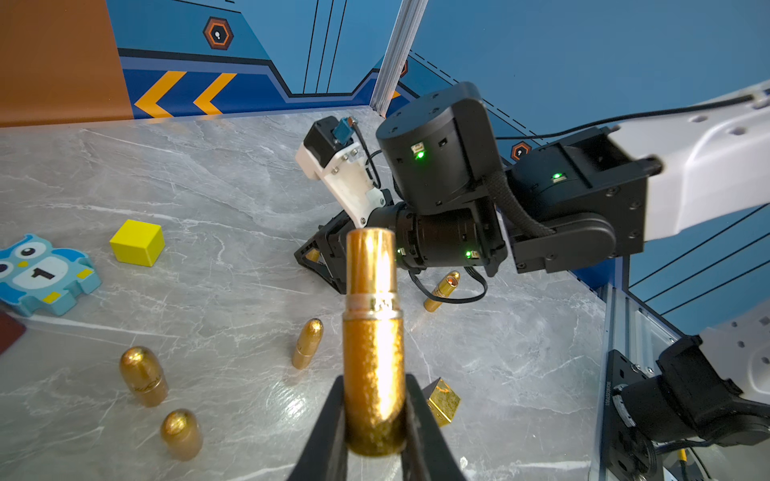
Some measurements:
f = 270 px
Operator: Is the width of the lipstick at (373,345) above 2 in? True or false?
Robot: false
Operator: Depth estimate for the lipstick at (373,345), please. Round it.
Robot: Approximately 7 cm.
